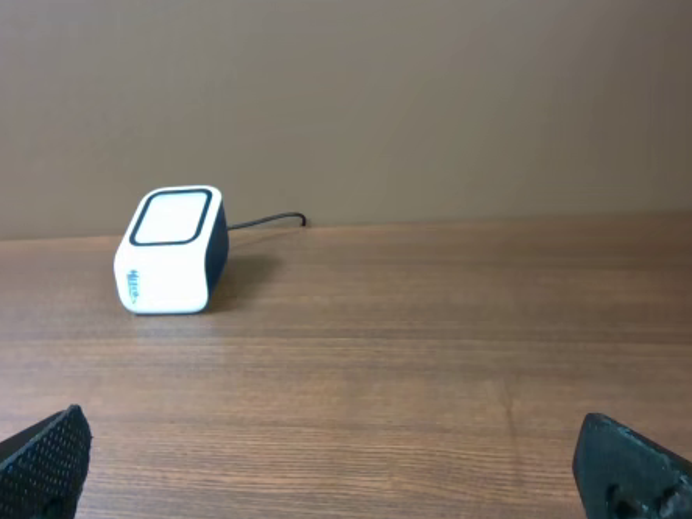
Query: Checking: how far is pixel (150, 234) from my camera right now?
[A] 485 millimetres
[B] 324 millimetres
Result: A
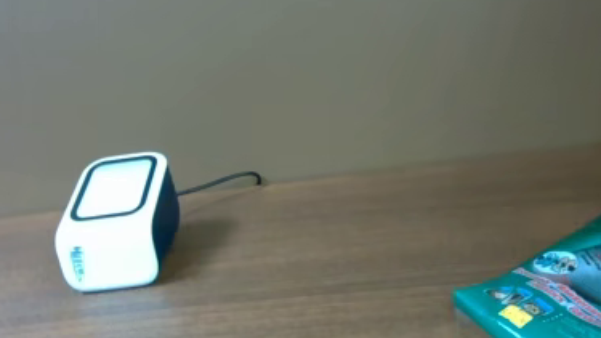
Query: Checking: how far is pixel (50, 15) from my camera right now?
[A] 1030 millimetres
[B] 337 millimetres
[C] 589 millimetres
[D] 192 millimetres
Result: C
